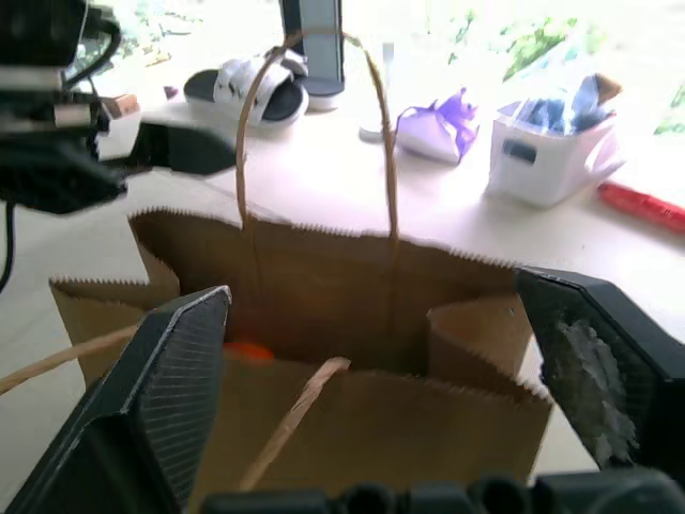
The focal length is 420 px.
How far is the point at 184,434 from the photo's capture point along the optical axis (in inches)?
2.83

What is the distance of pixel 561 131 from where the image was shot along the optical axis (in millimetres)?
412

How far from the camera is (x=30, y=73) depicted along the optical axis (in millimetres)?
180

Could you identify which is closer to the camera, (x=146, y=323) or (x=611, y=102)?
(x=146, y=323)

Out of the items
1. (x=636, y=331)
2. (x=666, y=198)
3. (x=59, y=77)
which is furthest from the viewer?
(x=666, y=198)

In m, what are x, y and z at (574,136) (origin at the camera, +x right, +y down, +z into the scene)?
(0.226, -0.116, 0.399)

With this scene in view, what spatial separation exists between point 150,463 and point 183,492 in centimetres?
1.0

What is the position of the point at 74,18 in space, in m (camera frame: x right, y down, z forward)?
(-0.113, -0.103, 0.179)

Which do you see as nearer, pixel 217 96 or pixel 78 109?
pixel 78 109

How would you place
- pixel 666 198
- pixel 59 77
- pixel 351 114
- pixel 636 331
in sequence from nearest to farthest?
pixel 636 331 < pixel 59 77 < pixel 666 198 < pixel 351 114

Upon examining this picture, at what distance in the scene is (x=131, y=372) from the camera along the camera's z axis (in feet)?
0.214

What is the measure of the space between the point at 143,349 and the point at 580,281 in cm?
8.0

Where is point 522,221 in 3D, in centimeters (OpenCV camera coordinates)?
(18.9, -3.7, 42.8)

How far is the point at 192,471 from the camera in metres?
0.073

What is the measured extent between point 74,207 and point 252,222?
0.271 feet

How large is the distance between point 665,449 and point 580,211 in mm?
429

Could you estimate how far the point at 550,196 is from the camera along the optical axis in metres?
0.439

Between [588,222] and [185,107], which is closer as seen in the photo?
[588,222]

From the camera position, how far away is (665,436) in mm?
61

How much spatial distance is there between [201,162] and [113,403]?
0.199 m

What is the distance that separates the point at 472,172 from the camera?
51.2 centimetres

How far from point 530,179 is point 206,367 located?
43.0cm

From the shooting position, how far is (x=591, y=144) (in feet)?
1.367
